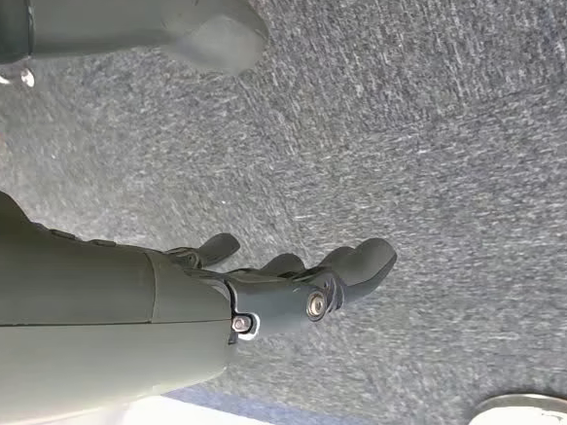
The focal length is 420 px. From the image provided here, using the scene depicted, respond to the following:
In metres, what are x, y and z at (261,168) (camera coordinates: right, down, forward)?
(-0.047, -0.091, 0.878)

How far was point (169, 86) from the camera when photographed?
35.28 inches

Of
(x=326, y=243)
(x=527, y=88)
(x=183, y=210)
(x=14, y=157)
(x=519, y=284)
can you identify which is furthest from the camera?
(x=14, y=157)

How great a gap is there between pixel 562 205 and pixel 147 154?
0.876 meters

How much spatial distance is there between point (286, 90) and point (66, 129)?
74.9 centimetres

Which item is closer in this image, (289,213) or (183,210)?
(289,213)

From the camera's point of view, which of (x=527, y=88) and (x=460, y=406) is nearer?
(x=527, y=88)

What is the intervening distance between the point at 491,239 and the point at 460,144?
0.173 meters

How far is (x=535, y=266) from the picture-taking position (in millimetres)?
681

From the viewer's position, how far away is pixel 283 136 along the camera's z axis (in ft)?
2.659

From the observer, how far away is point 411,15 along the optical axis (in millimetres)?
595

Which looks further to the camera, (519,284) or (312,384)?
(312,384)

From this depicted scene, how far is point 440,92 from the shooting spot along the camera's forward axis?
628 millimetres

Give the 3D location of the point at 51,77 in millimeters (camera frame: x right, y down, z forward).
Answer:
(-613, -357, 1087)

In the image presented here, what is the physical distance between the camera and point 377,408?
3.430 ft

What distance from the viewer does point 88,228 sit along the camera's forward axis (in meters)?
1.393

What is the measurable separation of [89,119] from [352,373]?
943 mm

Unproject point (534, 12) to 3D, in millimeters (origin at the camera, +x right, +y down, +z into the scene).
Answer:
(314, -251, 525)

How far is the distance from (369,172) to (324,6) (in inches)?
11.20

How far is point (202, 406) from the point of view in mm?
1586

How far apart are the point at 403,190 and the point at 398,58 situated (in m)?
0.222

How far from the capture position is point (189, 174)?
1004mm

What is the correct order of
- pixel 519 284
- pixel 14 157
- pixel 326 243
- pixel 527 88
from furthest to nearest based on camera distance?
pixel 14 157
pixel 326 243
pixel 519 284
pixel 527 88
